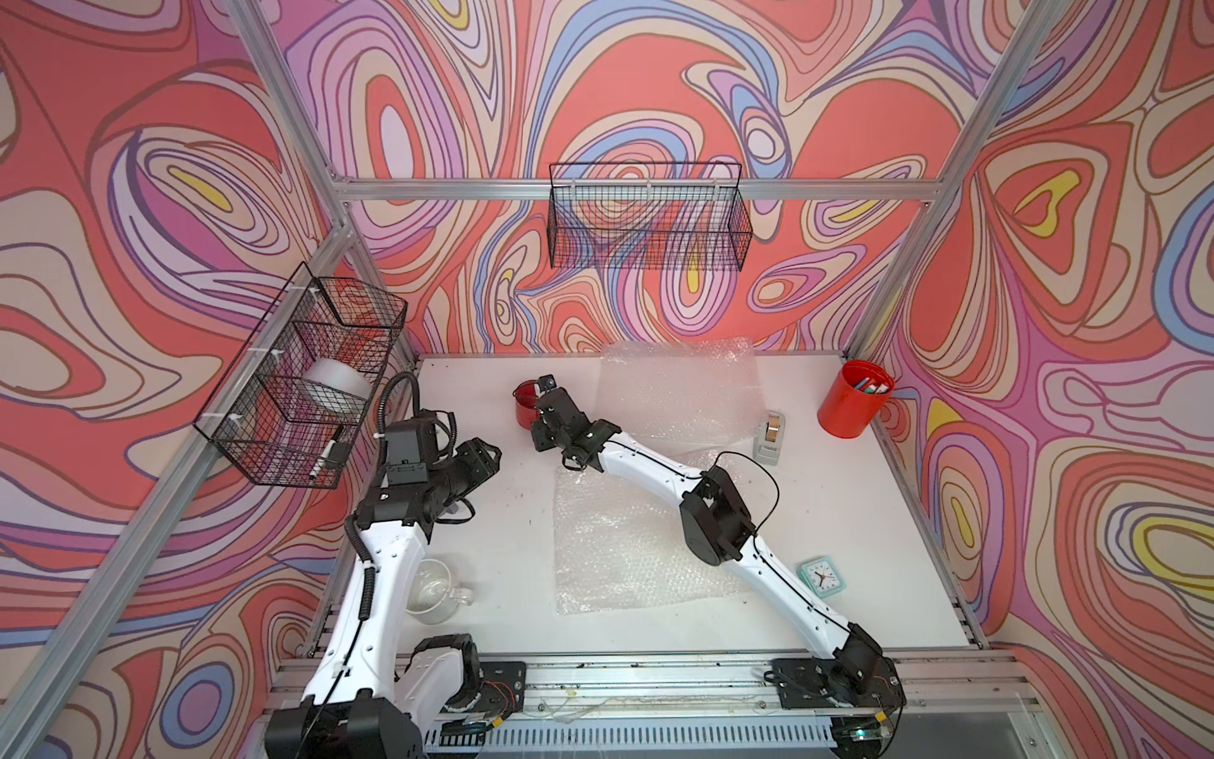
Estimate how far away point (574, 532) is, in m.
0.91
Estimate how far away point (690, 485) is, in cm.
67.7
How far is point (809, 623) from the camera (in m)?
0.66
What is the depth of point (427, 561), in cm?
78.9
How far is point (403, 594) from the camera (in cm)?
46.1
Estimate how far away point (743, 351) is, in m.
1.20
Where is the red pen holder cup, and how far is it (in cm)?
(851, 407), 98.8 cm
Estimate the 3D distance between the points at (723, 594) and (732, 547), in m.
0.21
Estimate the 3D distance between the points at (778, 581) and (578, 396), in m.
0.65
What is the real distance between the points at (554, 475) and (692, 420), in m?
0.34
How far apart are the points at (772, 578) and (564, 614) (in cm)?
36.9
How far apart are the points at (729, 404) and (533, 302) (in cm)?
54.1
